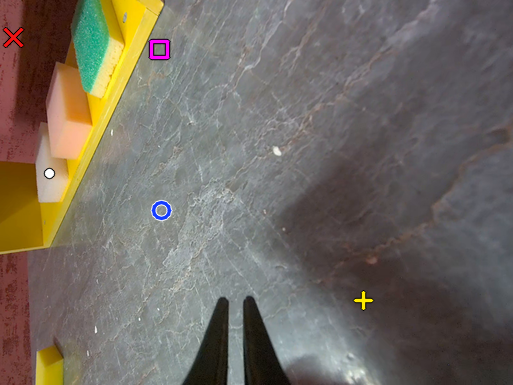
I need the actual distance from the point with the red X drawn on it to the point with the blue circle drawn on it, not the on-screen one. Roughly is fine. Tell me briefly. 489 mm
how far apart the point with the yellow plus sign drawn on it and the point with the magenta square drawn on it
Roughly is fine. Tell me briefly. I'd say 235 mm.
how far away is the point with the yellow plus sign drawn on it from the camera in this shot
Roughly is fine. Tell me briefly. About 99 mm from the camera.
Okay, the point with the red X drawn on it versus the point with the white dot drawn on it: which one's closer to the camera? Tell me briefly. The point with the white dot drawn on it is nearer.
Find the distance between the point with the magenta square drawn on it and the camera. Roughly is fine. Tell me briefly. Close to 190 mm.
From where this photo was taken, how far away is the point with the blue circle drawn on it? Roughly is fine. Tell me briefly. Around 185 mm.
